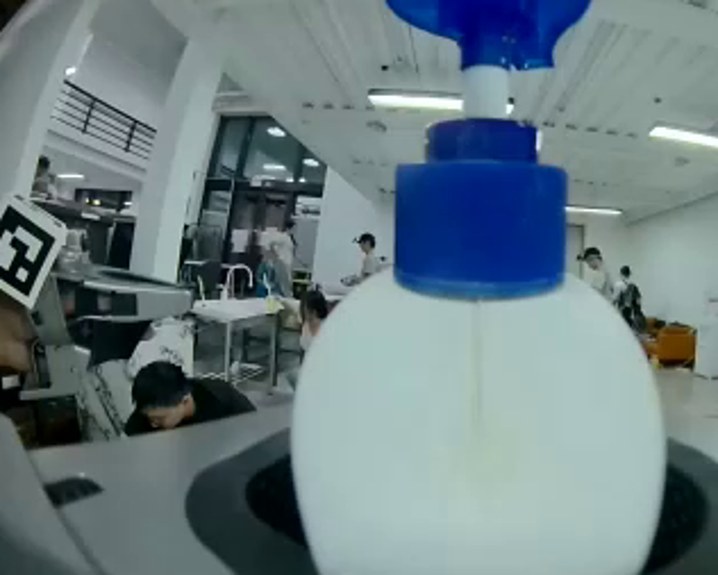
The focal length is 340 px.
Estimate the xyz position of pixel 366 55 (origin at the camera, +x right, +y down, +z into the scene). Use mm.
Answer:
(-36, -1839, 2427)

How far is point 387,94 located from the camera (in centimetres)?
243.5

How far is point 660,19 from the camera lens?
3.335ft

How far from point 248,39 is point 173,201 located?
1.43m

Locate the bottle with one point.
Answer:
(480,430)

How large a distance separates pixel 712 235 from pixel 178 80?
628.6cm

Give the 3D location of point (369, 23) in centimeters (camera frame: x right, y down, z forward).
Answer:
(-4.0, -182.2, 202.7)

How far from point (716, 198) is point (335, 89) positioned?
5.24 m

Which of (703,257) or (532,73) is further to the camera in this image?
(703,257)

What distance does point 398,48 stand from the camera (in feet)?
7.40

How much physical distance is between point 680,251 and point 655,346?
5.479 feet

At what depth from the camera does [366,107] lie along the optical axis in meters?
3.35

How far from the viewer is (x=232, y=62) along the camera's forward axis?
8.596ft

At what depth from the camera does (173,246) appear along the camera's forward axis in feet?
7.65

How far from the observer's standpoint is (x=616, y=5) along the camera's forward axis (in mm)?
1086

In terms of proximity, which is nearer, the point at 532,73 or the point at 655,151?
the point at 532,73

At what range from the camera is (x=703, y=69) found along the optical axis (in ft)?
4.32

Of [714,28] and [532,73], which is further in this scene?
[532,73]
